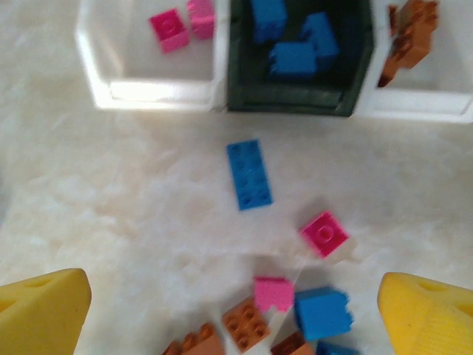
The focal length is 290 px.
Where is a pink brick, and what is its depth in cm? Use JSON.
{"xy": [171, 32], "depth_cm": 29.5}
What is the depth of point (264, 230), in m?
0.28
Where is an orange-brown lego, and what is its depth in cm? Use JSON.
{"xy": [244, 322], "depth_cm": 24.5}
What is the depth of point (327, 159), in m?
0.30
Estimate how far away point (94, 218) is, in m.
0.28
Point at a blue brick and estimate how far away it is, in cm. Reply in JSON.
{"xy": [250, 180], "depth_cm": 27.1}
